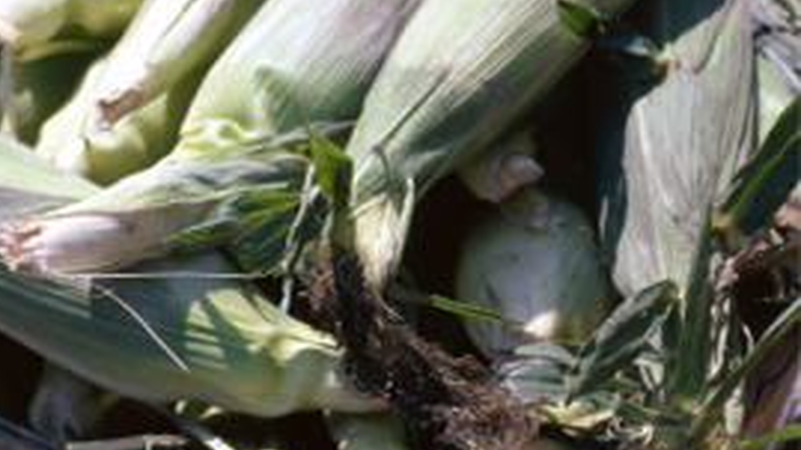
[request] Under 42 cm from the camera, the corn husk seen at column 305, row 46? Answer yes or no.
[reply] no
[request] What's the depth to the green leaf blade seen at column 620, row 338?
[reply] 65.8 cm
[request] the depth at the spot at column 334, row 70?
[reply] 71.9 cm
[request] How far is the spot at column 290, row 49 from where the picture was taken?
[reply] 71.7 cm
